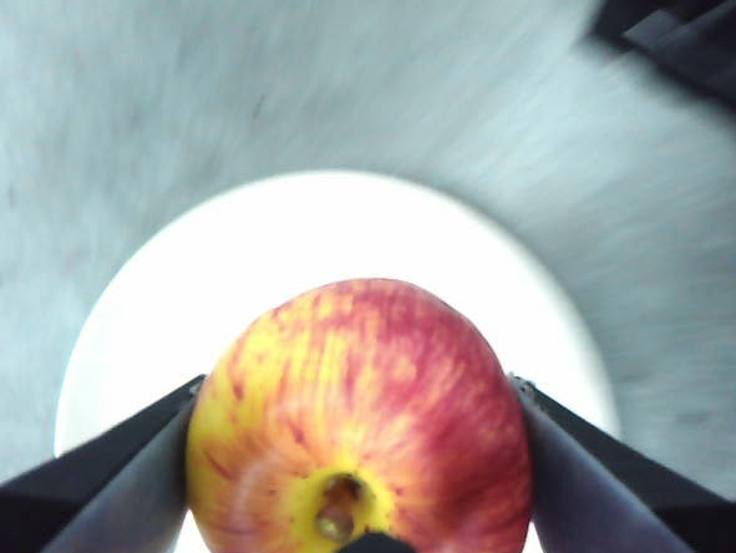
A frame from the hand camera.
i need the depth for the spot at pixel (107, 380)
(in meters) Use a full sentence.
The range from the camera to the spot at pixel (107, 380) is 0.222 m.
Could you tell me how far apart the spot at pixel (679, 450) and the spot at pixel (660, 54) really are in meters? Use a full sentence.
As the crow flies, the spot at pixel (679, 450) to the spot at pixel (660, 54) is 0.151 m.
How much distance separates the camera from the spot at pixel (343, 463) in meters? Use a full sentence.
Along the camera's viewing axis, the spot at pixel (343, 463) is 0.089 m out.
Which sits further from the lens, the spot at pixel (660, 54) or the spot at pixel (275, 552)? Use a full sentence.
Comparing the spot at pixel (660, 54) and the spot at pixel (275, 552), the more distant object is the spot at pixel (660, 54).
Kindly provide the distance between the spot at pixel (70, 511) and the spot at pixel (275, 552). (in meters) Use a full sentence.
As the crow flies, the spot at pixel (70, 511) to the spot at pixel (275, 552) is 0.034 m.
